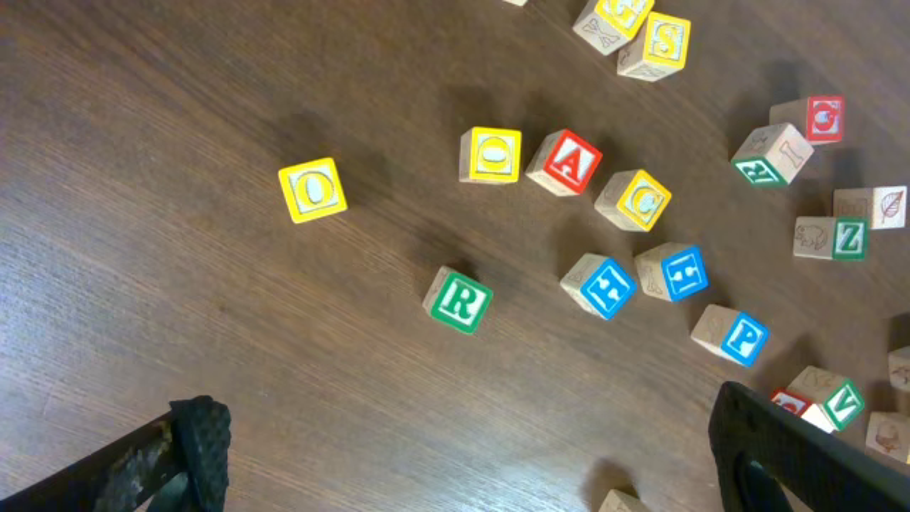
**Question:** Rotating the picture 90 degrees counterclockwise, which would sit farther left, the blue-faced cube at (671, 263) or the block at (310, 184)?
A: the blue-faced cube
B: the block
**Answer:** B

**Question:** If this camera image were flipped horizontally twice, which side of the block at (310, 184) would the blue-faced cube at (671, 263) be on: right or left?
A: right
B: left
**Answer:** A

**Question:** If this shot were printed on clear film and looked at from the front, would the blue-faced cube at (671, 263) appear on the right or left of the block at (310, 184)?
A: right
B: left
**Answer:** A

